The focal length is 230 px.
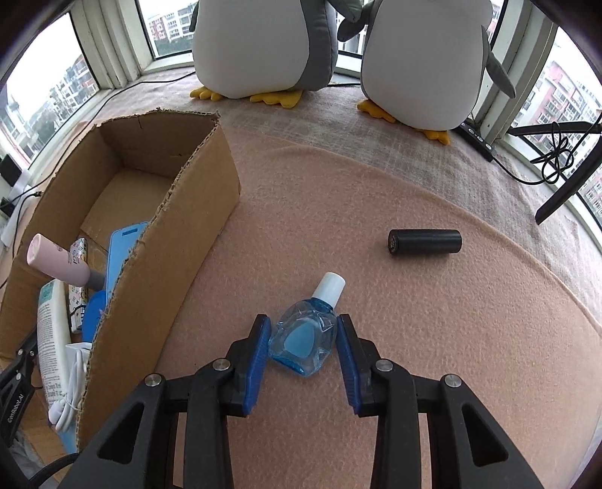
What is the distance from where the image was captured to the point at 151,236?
0.252ft

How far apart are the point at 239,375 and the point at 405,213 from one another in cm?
14.7

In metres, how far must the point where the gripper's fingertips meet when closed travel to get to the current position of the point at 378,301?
0.04

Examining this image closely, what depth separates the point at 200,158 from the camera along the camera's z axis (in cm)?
8.9

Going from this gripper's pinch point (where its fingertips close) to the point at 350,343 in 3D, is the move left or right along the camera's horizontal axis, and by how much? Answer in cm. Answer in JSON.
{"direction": "right", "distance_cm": 1.9}

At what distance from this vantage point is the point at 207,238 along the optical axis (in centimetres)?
12.8

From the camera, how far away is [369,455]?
9.6 cm

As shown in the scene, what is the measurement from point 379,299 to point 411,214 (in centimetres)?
7.0

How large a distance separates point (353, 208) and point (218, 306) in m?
0.11

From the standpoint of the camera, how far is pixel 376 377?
72mm

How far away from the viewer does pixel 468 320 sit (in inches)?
4.89

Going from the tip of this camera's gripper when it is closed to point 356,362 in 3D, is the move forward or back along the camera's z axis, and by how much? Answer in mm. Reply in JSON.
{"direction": "back", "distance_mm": 50}

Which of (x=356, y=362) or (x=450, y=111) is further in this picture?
(x=450, y=111)

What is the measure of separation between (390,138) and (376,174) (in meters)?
0.06

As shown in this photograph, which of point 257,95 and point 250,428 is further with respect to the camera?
point 257,95

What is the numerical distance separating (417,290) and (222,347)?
0.12 metres

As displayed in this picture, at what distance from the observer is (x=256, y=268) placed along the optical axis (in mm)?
138

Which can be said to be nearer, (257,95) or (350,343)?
(350,343)

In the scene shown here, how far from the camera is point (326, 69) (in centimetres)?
18.0

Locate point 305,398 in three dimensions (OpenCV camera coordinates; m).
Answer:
(0.002, 0.075, 0.111)

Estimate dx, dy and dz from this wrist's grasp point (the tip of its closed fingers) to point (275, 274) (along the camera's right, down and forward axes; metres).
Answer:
(-0.017, -0.029, 0.008)

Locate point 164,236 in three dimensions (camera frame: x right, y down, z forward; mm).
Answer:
(-58, -10, 86)

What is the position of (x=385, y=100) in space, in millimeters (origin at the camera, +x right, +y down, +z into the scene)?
(81, -158, 178)

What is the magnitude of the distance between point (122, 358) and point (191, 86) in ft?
1.19

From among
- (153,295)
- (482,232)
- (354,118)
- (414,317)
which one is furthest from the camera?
(354,118)

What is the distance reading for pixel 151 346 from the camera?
0.329 feet

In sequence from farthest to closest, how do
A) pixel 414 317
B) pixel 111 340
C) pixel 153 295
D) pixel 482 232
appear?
pixel 482 232
pixel 414 317
pixel 153 295
pixel 111 340
